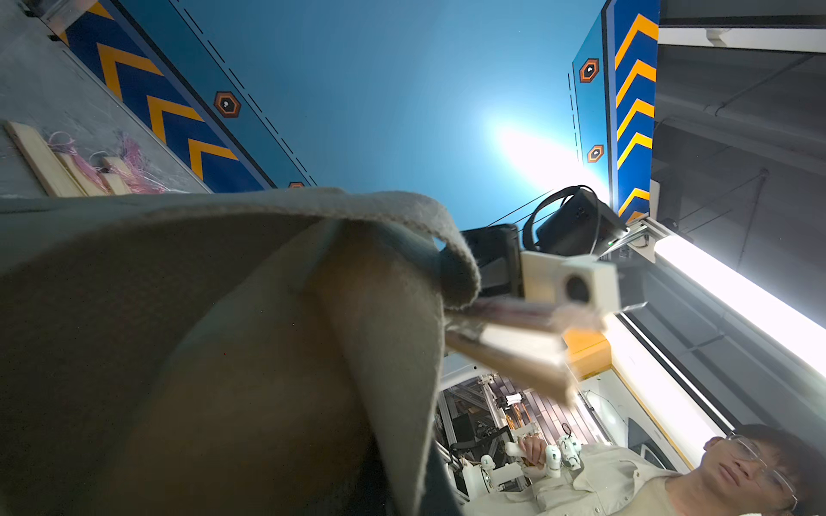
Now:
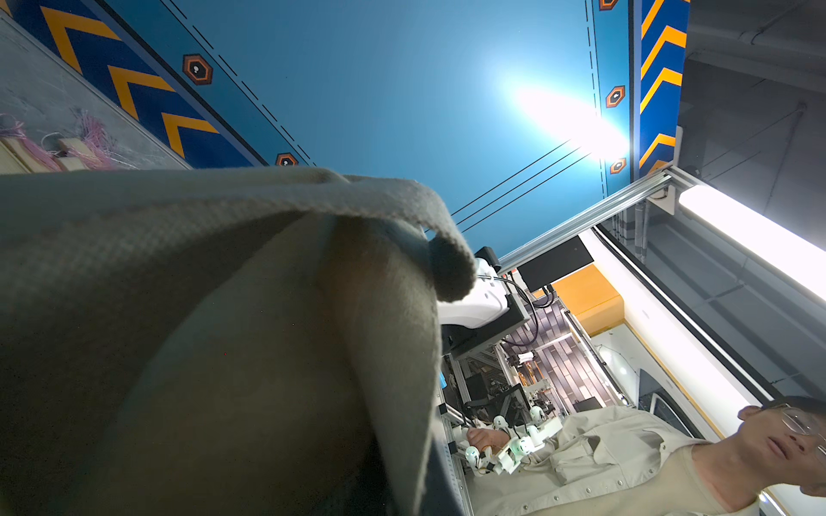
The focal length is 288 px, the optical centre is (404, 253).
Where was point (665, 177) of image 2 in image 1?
[641, 227]
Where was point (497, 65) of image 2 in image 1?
[493, 120]
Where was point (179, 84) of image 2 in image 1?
[209, 115]
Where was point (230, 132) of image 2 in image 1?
[248, 160]
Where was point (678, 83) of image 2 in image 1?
[649, 146]
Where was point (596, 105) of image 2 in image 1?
[578, 159]
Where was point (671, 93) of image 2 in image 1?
[643, 154]
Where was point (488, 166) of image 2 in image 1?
[482, 206]
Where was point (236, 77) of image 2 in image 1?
[261, 113]
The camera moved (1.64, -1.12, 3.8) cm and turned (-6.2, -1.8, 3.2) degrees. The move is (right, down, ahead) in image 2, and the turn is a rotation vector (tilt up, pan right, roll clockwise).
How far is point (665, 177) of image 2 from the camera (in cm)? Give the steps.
Same point in image 1: (641, 227)
Lens distortion: small
With the camera's turn undone = (641, 227) rotated by (6.2, 1.8, -3.2) degrees = (658, 180)
Shift in x = 658 - 665 = -7 px, too small to triangulate
Estimated depth ≈ 77.0 cm
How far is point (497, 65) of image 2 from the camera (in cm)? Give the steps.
Same point in image 1: (493, 120)
Lens distortion: small, but non-square pixels can throw off triangulation
Estimated depth ≈ 55.9 cm
